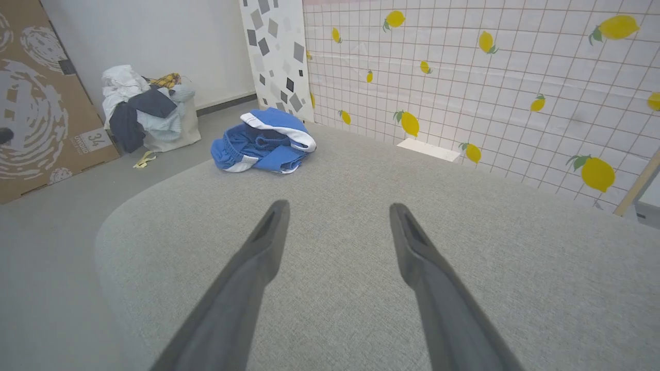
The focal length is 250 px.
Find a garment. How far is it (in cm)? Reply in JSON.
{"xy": [266, 143], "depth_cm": 48.6}
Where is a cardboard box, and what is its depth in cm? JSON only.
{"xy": [60, 145], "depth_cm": 122.6}
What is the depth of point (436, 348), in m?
0.063
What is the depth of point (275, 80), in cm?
146.5
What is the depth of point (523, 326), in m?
0.212
